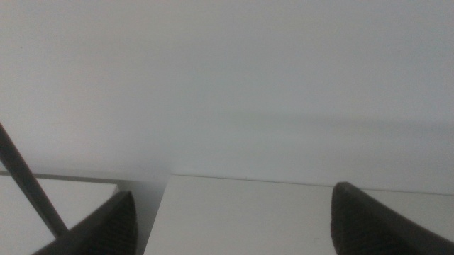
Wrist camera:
Prompt: lateral offset of the thin dark rod at column 28, row 187 from the gripper fingers? [centimetres] Roughly is fine. Digits only. Positive means right.
Response: -22

Prompt: What's the forward offset of the thin dark rod at column 28, row 187 from the fingertips along the tool axis? [centimetres] Roughly is fine. Digits only.
Response: 21

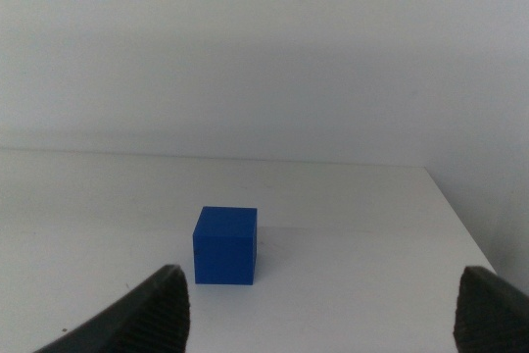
Prompt: lateral offset of the blue cube at column 225, row 246 from the gripper fingers? [centimetres] Roughly is fine. Digits only. Positive means right.
Response: -7

Prompt: What's the forward offset of the blue cube at column 225, row 246 from the fingertips along the tool axis? [centimetres] Roughly is fine. Digits only.
Response: 23

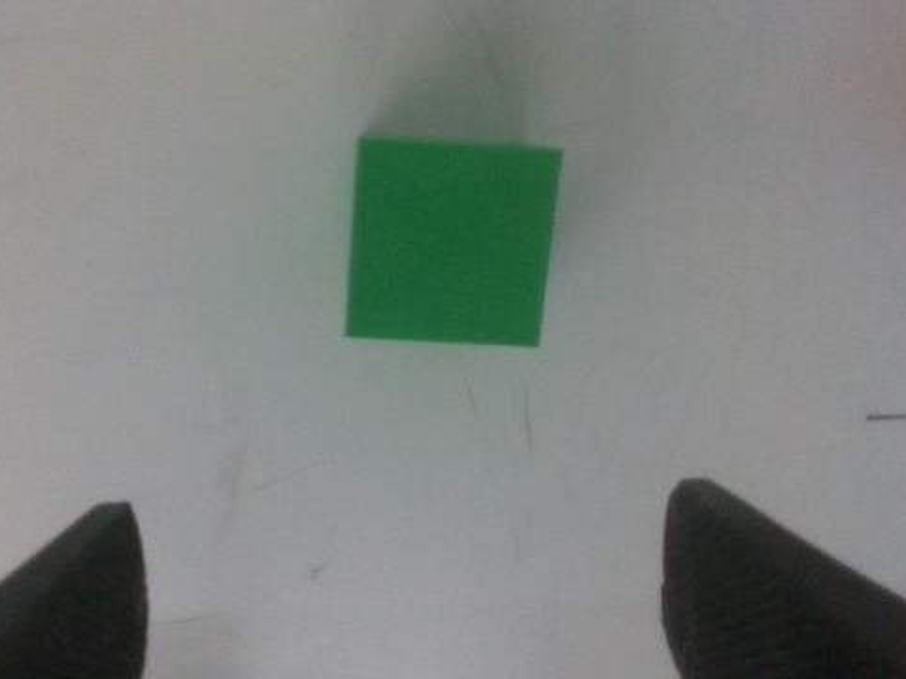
Prompt: What's the forward offset of the green cube at column 453, row 242 from the fingertips along the tool axis? [centimetres] Roughly is fine. Digits only.
Response: 10

